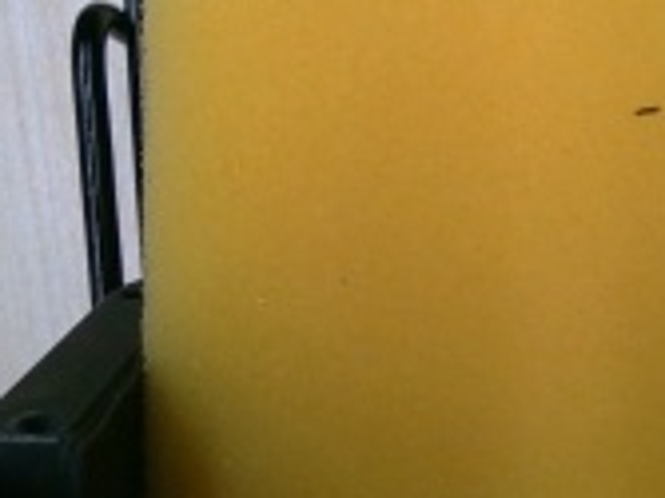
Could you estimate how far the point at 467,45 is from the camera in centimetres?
6.5

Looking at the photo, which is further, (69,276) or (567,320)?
(69,276)

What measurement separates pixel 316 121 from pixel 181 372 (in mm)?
24

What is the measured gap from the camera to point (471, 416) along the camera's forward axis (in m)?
0.069

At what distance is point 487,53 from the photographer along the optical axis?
0.065 m

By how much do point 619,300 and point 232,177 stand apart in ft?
0.104

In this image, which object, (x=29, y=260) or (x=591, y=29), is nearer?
(x=591, y=29)

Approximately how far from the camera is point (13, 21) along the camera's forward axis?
16.5 cm

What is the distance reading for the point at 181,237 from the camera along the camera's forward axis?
0.070m

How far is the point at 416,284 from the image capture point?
6.8cm

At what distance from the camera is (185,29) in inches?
2.65

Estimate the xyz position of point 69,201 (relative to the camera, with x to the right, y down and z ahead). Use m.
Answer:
(-0.047, -0.009, 0.165)

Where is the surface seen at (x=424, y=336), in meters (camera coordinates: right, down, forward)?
(0.008, 0.007, 0.069)

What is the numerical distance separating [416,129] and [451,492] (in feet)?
0.096

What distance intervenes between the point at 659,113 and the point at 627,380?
0.070 ft

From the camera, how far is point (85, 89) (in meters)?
0.118

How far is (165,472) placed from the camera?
76 millimetres

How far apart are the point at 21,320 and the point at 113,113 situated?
0.137ft

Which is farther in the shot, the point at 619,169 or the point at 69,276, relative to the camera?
the point at 69,276

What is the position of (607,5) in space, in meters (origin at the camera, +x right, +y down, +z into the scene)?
(0.021, -0.018, 0.063)
